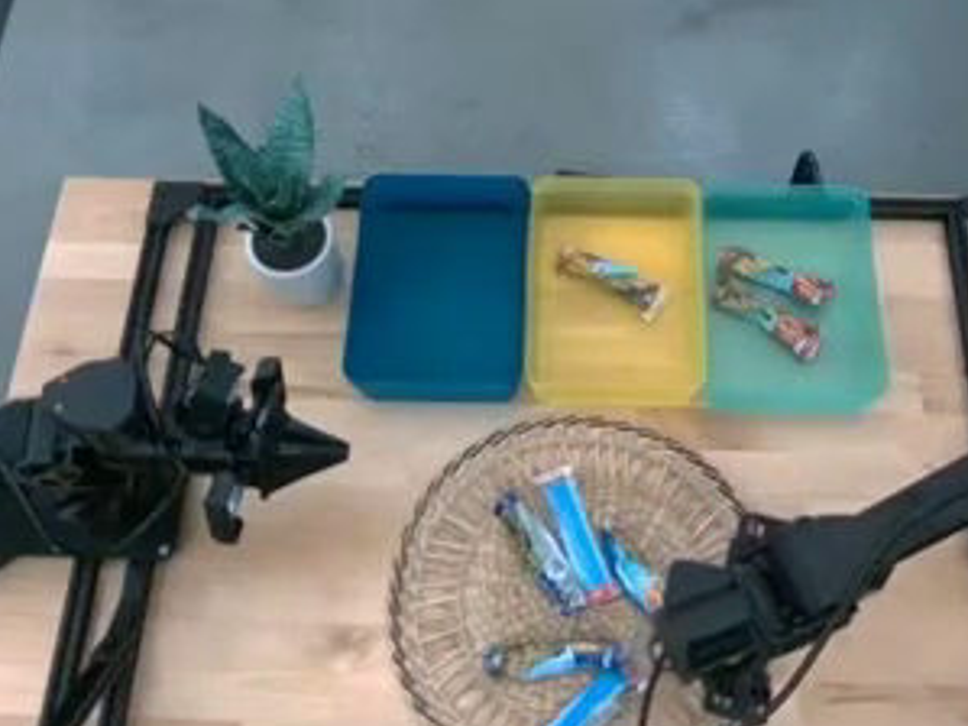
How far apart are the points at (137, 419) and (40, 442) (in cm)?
10.1
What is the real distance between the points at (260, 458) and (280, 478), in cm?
3.7
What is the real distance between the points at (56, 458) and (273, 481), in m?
0.176
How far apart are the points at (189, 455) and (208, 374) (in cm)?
7.8
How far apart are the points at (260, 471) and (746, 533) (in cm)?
42.7
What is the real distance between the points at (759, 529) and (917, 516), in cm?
23.8
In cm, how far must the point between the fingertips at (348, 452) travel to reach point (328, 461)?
1.8
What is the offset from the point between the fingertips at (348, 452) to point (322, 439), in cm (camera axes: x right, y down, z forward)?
-2.2, -1.1, -0.2
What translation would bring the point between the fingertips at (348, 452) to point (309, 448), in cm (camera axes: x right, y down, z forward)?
-3.0, -0.4, -1.4
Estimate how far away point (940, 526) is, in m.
0.695
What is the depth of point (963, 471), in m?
0.690
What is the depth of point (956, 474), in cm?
69.3
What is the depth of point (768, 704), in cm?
87.3
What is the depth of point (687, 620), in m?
0.769
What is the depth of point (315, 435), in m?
0.889
